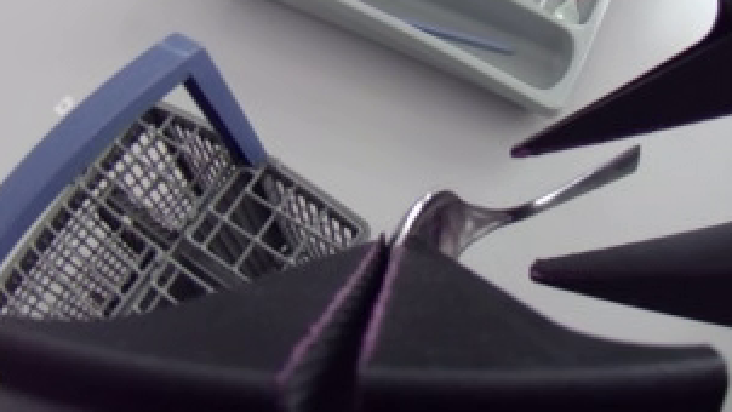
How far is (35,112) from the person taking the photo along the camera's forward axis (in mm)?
439

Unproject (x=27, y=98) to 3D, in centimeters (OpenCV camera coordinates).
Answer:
(-32.6, -8.7, 44.8)

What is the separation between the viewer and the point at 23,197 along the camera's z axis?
5.90 inches

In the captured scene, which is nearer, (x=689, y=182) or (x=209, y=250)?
(x=209, y=250)

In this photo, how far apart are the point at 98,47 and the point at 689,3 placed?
595mm

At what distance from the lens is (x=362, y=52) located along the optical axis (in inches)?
17.67

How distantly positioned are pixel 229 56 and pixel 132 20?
0.414ft

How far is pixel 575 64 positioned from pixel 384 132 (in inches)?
6.24

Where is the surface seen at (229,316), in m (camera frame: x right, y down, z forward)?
(-0.016, 0.013, 0.061)

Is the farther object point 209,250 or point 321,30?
point 321,30

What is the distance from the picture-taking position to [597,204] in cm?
37.4

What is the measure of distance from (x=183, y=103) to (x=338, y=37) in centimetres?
14.4

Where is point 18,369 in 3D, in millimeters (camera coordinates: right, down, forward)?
(-32, 16, 42)

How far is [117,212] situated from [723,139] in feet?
1.473

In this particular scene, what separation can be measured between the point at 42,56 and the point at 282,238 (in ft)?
1.262

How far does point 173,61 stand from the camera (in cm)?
18.1

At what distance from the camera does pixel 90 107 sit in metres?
0.166

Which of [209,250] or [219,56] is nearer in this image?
[209,250]

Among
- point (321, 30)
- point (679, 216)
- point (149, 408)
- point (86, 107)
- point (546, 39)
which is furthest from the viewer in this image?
point (321, 30)

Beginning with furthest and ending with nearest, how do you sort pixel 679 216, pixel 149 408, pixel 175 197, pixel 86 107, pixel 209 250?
pixel 679 216, pixel 175 197, pixel 209 250, pixel 86 107, pixel 149 408

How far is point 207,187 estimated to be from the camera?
264 millimetres

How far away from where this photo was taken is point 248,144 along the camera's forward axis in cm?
24.9

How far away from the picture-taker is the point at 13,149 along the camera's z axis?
42.3cm
